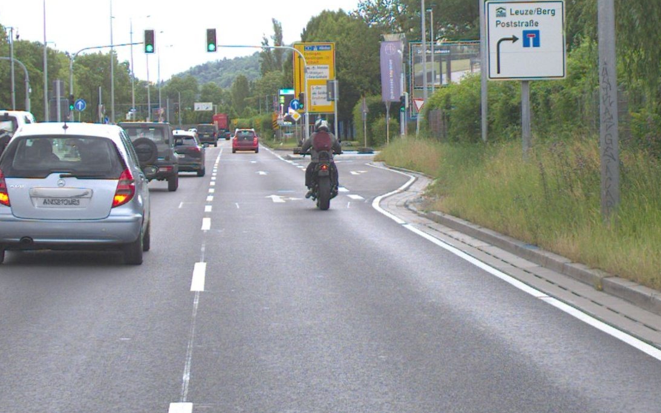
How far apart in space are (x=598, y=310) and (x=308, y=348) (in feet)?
13.2

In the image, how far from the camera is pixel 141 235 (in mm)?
21933

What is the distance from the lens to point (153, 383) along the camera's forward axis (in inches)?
499

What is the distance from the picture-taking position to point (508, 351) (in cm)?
1446

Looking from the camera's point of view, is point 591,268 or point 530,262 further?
point 530,262

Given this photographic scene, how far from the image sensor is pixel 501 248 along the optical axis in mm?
26271

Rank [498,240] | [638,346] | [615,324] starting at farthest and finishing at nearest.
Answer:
1. [498,240]
2. [615,324]
3. [638,346]

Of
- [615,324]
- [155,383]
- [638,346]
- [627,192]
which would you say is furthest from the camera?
[627,192]

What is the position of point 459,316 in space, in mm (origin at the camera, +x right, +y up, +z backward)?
(1067, -902, -17118)

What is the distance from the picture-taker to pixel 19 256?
22.2 metres

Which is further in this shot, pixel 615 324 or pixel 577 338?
pixel 615 324

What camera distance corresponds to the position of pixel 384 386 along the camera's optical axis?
12.5 m

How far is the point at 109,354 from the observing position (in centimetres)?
1416

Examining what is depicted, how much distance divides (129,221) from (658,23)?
8.89m

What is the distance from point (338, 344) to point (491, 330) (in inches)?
63.5

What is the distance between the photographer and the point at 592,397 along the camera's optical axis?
12008 mm

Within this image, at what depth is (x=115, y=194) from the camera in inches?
859

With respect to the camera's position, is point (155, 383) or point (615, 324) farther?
point (615, 324)

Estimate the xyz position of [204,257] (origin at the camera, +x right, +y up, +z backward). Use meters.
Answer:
(-1.50, -0.61, -24.76)

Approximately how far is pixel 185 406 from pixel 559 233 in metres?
13.0

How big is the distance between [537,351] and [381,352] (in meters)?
1.07

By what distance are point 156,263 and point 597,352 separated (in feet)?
29.0

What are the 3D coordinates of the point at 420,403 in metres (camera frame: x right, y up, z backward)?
(0.50, -1.10, -11.65)
